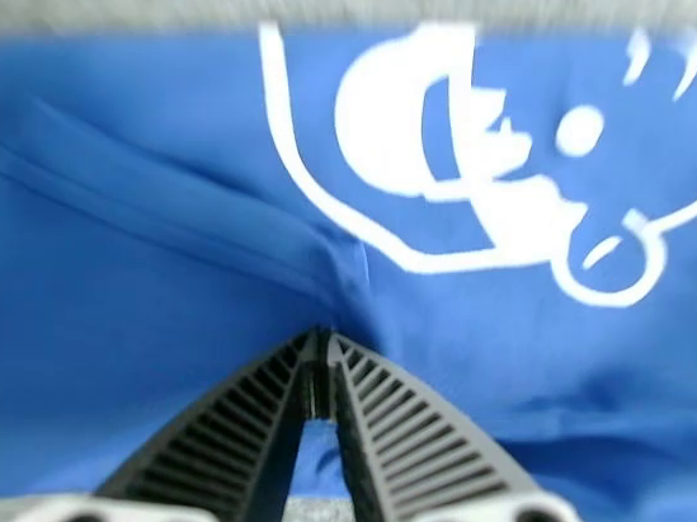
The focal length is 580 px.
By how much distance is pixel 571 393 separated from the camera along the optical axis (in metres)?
0.146

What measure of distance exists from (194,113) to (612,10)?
0.101 m

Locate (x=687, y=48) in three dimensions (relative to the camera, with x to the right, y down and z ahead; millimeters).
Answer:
(80, -50, 137)

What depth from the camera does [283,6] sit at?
13.2 cm

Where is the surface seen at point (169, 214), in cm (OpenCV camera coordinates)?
(-4.2, -1.1, 13.5)

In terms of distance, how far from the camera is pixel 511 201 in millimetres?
139

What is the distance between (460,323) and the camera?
14.2 cm

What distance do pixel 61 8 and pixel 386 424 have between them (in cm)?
11.4

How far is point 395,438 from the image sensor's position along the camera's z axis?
0.092m

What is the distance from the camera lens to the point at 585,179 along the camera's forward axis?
0.139 metres

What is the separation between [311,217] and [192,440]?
0.061 meters

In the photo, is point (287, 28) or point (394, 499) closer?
point (394, 499)

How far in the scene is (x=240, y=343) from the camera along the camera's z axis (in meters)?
0.140

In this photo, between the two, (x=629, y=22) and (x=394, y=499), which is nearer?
(x=394, y=499)

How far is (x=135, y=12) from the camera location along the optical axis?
0.424ft

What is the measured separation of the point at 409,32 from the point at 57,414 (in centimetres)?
12.4

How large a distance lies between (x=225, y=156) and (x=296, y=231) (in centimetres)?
2.4

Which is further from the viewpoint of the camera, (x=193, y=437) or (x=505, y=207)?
(x=505, y=207)

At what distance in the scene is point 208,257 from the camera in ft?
0.450

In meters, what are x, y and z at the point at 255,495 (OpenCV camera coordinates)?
(-0.014, 0.035, 0.086)
